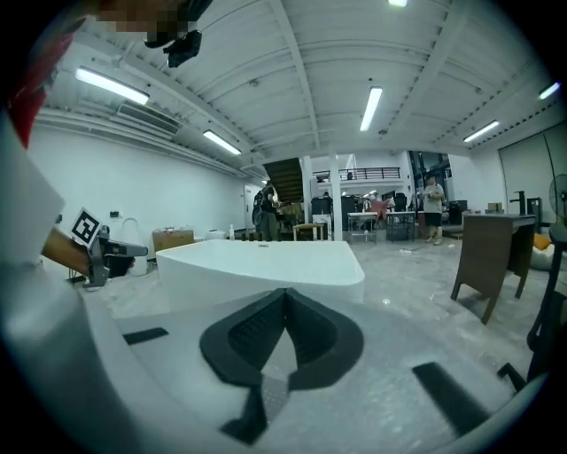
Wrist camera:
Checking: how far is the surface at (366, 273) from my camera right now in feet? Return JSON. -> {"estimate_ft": 5}
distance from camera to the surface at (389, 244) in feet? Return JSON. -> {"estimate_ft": 9}
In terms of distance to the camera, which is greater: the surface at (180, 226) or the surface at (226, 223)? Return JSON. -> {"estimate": "surface at (226, 223)"}
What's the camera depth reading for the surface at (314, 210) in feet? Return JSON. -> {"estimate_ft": 13}
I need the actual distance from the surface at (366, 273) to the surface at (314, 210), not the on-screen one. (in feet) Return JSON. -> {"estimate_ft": 8}
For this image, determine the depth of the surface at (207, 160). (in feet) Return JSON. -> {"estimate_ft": 11}
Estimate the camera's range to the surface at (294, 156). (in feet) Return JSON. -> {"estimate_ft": 12}
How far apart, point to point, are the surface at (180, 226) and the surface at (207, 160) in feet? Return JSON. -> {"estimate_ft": 6}
